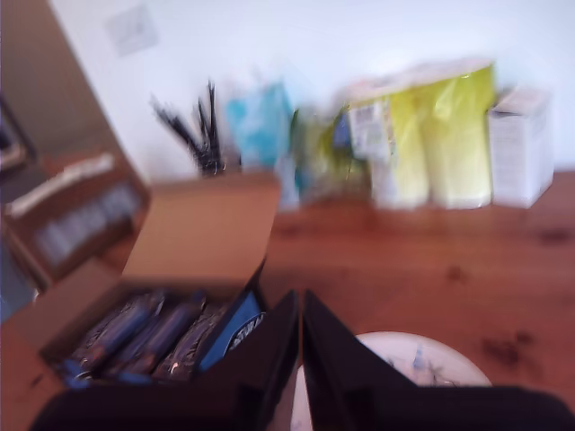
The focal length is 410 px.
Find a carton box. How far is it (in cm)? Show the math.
Position in the image: (519, 125)
Opposite edges: (517, 88), (524, 206)
Apparent span = √((524 - 517)² + (206 - 88)²) = 118 px
True span ≈ 17.9 cm
Distance from the camera = focal length × true span / apparent span = 410 × 17.9 / 118 = 62.2 cm
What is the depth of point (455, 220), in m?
0.63
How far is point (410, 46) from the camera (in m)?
0.68
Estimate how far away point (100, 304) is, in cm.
54.8
